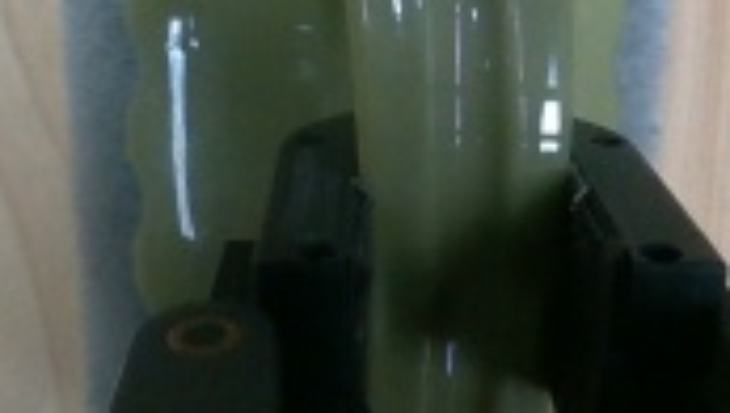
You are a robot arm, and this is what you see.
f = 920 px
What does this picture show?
A black gripper is around a shiny, translucent green object, with a grey fuzzy-looking strip and a light wood surface behind it.
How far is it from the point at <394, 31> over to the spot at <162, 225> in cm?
5.3 centimeters
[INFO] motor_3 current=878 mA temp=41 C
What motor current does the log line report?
878 mA
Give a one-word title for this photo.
Gripping
